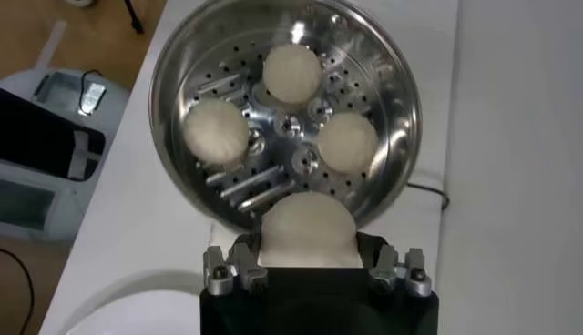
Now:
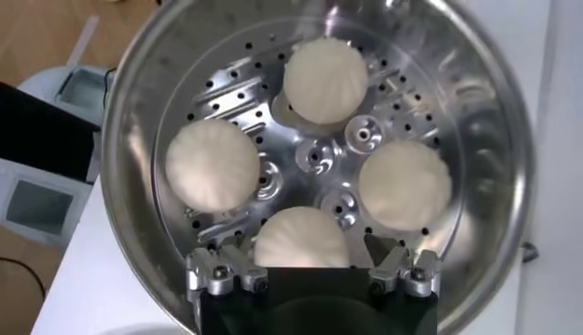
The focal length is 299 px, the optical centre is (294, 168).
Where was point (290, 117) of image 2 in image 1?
[268, 99]
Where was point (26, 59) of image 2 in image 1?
out of view
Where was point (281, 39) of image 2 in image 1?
[259, 44]
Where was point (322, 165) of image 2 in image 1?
[292, 130]
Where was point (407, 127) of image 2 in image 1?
[349, 105]
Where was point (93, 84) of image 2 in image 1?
[67, 85]
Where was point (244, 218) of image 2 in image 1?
[239, 168]
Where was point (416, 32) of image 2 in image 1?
[353, 41]
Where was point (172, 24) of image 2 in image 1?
[189, 33]
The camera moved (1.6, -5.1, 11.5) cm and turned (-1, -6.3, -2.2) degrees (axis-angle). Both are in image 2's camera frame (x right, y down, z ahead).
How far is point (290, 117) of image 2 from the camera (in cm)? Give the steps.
Match in image 1: (268, 99)
Lens distortion: small
Without the rotation = (268, 99) rotated by (1, 6.3, 2.2) degrees = (304, 93)
Disparity in y = 93 - 117 = -24 px
Pixels from centre = 93 - 168 = -75 px
Depth = (focal length * move down - pixels from centre * move ahead) / disparity = (299 * (-5.1) - (-75) * 11.5) / (-24) = (-1524.9 - (-862.5)) / (-24) = -662.4 / (-24) = 27.6 cm
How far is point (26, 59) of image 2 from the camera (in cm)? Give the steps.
Match in image 1: out of view, so can't triangulate
Estimated depth: about 119.9 cm
